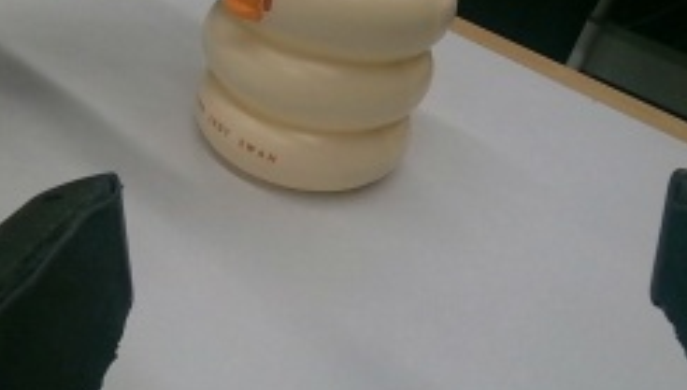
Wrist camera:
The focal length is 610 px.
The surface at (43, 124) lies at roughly 26.3cm from the camera.
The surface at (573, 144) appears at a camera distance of 37.6cm.
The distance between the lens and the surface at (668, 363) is 24.2cm.
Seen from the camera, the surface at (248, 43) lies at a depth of 23.3cm.
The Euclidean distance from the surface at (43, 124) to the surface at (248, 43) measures 10.3cm.
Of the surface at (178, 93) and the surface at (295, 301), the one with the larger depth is the surface at (178, 93).
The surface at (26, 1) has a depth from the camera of 34.7cm.
